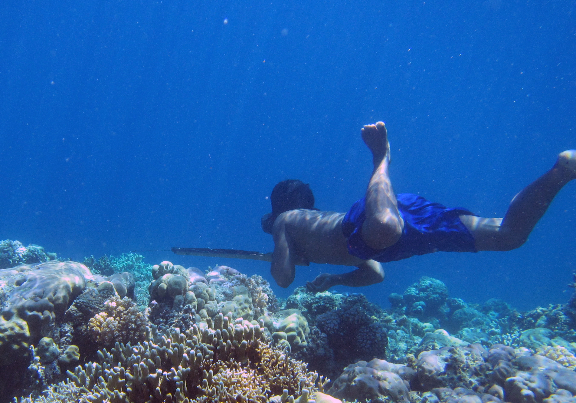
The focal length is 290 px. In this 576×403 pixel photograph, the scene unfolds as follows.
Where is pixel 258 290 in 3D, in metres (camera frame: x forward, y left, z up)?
(5.46, 0.57, -1.72)

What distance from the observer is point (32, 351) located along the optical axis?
3.16 meters

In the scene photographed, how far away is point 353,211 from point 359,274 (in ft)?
5.53

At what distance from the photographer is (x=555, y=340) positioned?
635cm

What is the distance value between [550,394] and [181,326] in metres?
4.37

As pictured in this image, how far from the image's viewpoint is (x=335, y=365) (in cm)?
462

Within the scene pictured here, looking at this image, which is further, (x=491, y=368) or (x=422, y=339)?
(x=422, y=339)

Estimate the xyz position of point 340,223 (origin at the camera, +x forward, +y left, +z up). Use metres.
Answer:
(5.16, -0.93, -0.42)

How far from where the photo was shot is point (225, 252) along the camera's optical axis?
5.95m

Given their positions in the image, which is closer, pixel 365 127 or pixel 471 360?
pixel 471 360

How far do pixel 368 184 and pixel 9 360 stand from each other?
524 centimetres

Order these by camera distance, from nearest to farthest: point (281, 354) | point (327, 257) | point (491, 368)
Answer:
point (281, 354)
point (491, 368)
point (327, 257)

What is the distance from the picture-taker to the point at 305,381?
8.20ft

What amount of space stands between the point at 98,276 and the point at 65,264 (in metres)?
0.83

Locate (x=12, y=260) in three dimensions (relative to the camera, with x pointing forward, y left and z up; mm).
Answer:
(10101, 9851, -2146)

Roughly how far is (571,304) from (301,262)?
8.12 meters

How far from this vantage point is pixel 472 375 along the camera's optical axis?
158 inches

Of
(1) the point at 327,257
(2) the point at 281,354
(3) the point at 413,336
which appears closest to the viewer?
(2) the point at 281,354

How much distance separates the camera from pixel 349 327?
5.03m

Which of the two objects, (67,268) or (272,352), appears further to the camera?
(67,268)

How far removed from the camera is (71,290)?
3865 millimetres

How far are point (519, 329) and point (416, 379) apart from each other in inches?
320

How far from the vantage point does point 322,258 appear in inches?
221
